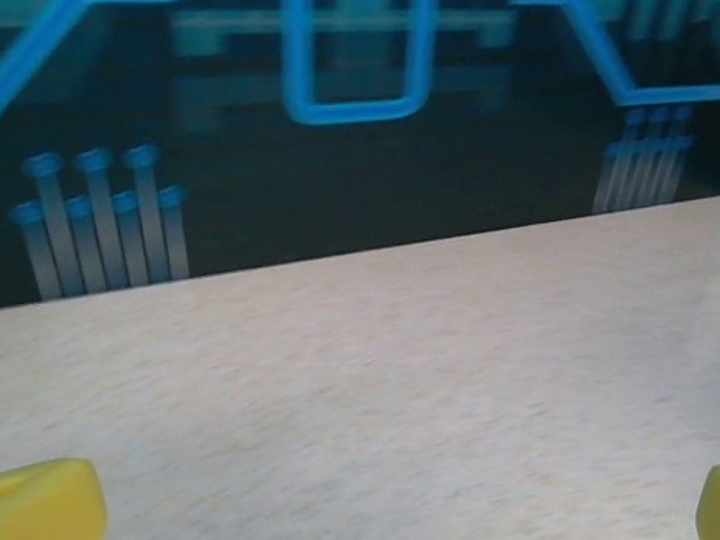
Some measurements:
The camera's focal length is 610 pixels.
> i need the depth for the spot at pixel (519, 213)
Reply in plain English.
The camera sees the spot at pixel (519, 213) at a depth of 27.4 inches.
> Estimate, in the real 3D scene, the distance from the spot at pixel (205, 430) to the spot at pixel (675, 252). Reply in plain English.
The estimated distance from the spot at pixel (675, 252) to the spot at pixel (205, 430) is 21.5 inches.
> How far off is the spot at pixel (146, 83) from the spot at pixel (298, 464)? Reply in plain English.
The real-world distance between the spot at pixel (298, 464) and the spot at pixel (146, 83) is approximately 12.6 inches.
